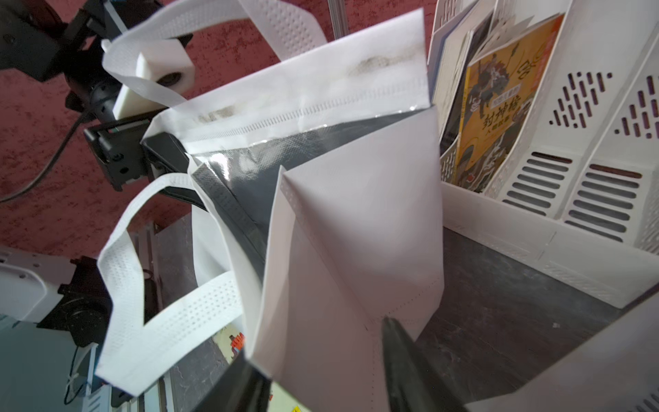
Calculate the end-effector-frame translation, excluding approach, that aligns the gripper with the yellow book @ [499, 117]. Give it in mm.
=> 247 millimetres to the right, 41 millimetres up
if the hand moves 650 millimetres straight ahead, does it still fall short of the yellow book @ [499, 117]
(Y/N)
=> N
